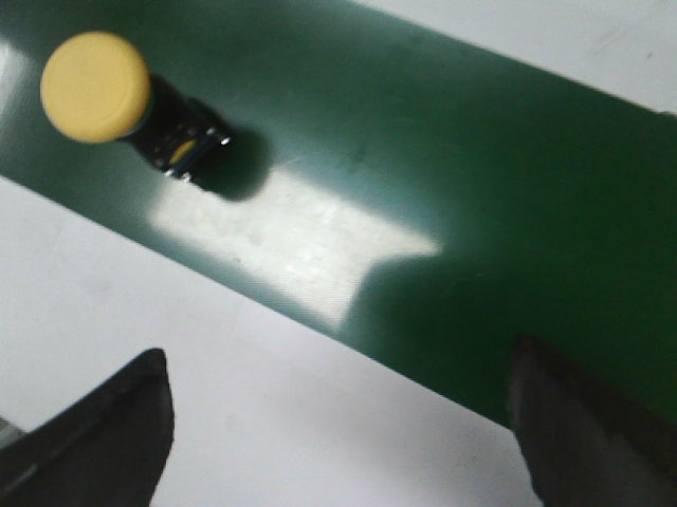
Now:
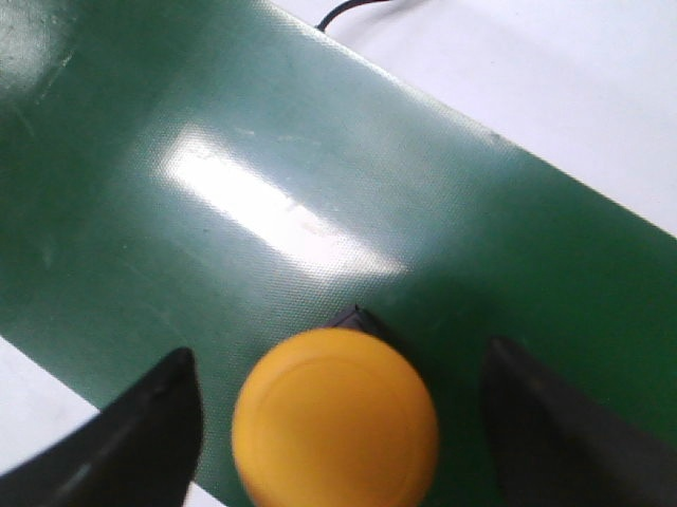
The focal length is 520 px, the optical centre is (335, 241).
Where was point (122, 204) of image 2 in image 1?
hidden
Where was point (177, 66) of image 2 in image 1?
out of view
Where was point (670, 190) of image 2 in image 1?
[546, 41]
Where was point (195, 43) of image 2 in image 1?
out of view
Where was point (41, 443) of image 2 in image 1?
[95, 311]
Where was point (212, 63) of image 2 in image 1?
out of view
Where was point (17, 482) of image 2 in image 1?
on the gripper
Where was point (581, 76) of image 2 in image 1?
out of view
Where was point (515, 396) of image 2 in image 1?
on the gripper
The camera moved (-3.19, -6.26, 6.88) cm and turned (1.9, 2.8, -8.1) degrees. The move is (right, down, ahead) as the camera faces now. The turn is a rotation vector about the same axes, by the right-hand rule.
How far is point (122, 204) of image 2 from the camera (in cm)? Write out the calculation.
In image 1: hidden, so can't triangulate
Depth by eye ≈ 17.8 cm
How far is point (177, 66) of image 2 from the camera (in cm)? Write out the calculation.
In image 1: out of view, so can't triangulate
Depth by eye ≈ 18.1 cm
